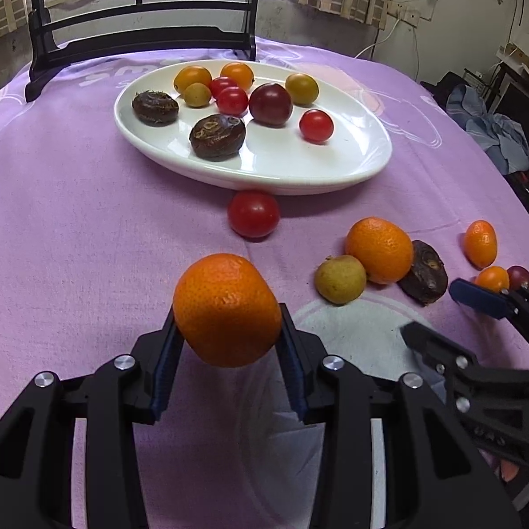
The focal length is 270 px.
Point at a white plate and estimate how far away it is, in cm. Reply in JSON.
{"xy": [275, 161], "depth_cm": 20.9}
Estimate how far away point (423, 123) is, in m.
0.316
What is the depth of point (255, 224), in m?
0.157
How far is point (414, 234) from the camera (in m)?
0.189
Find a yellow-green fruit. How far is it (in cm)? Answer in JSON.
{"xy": [341, 277], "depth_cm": 13.7}
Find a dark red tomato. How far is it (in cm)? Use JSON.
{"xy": [252, 213], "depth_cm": 15.6}
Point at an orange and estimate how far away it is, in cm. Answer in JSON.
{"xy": [225, 309], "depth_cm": 8.8}
